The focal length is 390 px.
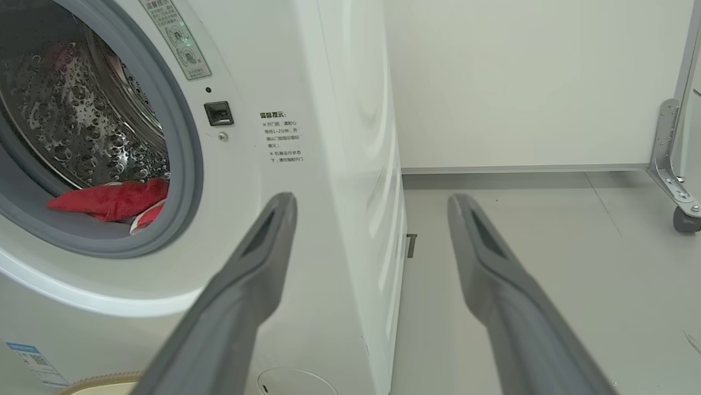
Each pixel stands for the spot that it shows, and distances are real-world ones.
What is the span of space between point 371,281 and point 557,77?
596 mm

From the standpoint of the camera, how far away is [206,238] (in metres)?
0.386

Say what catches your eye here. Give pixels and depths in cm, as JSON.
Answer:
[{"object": "metal castor leg", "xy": [676, 197], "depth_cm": 73.1}, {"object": "tall white partition panel", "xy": [531, 28], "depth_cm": 72.0}]

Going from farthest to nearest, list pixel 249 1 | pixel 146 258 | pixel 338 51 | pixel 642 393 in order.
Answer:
pixel 642 393 > pixel 146 258 > pixel 338 51 > pixel 249 1

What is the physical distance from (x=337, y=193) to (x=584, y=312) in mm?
515

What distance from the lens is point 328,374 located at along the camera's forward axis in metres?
0.449

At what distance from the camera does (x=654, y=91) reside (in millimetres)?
735

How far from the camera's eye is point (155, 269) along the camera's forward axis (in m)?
0.425

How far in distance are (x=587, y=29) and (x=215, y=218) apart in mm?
732

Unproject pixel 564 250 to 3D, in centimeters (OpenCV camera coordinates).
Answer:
(40.1, 10.1, 73.1)

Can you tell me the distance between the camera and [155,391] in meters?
0.057

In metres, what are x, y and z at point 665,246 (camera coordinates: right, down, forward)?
(0.576, 0.090, 0.696)

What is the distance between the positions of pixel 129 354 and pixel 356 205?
0.360m

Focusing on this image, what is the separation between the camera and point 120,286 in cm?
44.7

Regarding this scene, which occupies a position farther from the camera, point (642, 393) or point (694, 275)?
point (694, 275)

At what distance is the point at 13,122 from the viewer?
44.8 centimetres

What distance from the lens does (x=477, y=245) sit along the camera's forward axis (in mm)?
90

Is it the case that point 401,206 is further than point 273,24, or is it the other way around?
point 401,206
